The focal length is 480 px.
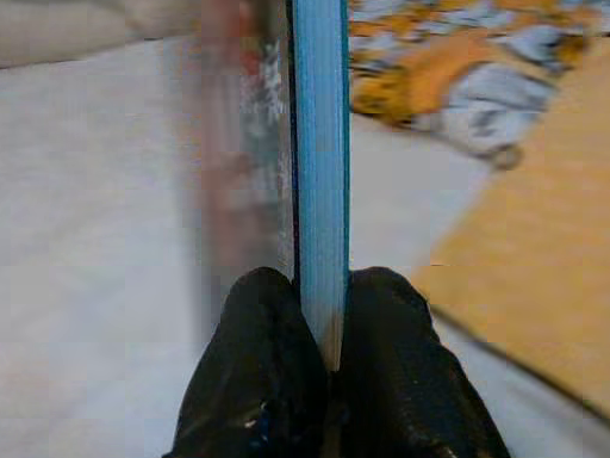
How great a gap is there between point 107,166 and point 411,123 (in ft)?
1.321

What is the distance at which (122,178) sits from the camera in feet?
2.002

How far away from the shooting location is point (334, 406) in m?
0.073

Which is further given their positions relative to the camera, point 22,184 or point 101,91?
point 101,91

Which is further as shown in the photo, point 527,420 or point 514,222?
point 514,222

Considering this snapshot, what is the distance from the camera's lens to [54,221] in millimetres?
550

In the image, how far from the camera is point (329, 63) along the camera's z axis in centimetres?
7.5

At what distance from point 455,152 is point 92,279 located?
0.397m

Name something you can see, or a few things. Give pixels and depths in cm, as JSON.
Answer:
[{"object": "thin book", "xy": [316, 140], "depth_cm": 7.6}]

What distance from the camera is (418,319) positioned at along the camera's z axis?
0.074 m

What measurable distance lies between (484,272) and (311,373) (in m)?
0.316

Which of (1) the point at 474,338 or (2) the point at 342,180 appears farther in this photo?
(1) the point at 474,338

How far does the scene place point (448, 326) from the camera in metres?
0.326

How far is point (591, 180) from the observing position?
1.314 ft

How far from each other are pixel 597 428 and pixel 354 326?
0.265 m

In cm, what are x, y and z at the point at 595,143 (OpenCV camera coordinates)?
(25.4, -7.4, 43.5)

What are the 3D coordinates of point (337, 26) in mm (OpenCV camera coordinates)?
(5, -31, 75)

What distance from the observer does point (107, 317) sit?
406mm
